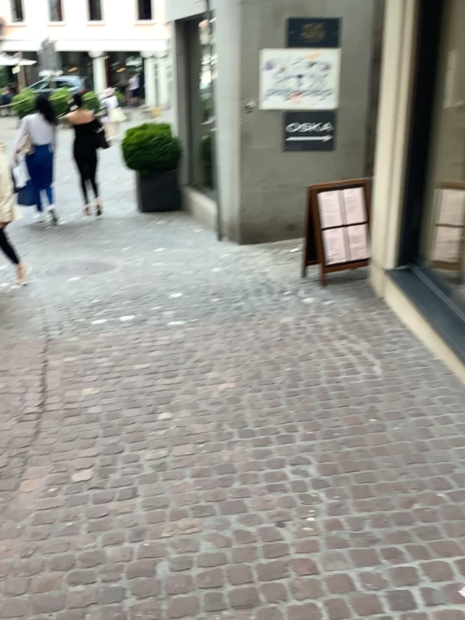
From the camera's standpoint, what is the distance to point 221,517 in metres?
2.74

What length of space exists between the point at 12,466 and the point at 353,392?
69.9 inches

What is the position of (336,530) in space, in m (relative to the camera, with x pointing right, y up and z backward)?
(0.38, -0.81, -2.60)

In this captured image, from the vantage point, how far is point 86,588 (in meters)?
2.35

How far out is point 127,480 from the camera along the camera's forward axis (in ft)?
10.0

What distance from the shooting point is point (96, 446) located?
11.1 ft

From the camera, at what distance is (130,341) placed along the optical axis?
487 centimetres

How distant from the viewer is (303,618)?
7.07 feet

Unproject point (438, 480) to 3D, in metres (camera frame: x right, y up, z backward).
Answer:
(0.84, -0.70, -2.91)

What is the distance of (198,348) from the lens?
468 cm

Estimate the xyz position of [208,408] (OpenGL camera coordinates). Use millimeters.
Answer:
(-126, -519, -3743)

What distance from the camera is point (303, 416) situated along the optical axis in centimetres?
360

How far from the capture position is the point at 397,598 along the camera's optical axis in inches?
87.3
